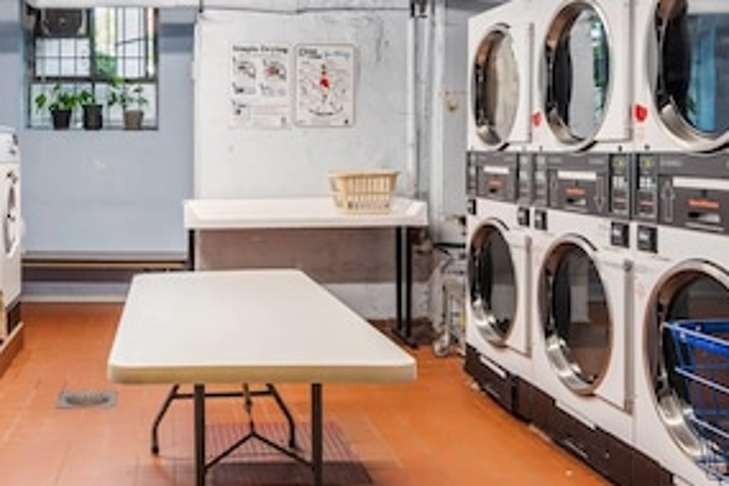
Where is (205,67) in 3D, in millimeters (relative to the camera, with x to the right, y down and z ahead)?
(-1177, -1304, 6143)

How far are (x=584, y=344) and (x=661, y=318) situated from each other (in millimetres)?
784

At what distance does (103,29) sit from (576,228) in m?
4.99

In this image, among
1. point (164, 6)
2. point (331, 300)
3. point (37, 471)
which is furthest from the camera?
point (164, 6)

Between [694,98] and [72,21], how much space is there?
5522 mm

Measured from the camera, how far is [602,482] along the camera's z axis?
373 centimetres

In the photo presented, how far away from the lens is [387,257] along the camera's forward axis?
643 cm

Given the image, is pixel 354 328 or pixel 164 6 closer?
pixel 354 328

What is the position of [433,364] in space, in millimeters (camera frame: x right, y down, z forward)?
(398, 761, 5624)

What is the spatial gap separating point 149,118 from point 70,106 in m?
0.71

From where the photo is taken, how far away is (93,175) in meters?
7.11

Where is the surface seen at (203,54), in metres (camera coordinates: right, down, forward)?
(-1.19, -1.40, 6.13)

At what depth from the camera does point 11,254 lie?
542cm

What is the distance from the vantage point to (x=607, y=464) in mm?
3694

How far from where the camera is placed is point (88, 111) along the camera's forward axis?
699 cm

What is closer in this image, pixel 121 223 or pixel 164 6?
pixel 164 6

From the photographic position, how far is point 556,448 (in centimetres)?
409

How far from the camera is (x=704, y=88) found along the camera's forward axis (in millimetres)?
3296

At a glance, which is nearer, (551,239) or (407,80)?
(551,239)

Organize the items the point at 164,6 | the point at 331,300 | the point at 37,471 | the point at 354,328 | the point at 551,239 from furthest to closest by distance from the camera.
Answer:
the point at 164,6 > the point at 551,239 > the point at 37,471 > the point at 331,300 > the point at 354,328

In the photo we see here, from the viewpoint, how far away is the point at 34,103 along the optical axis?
7044mm

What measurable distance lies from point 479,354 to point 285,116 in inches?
93.0

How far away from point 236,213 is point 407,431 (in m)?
1.96
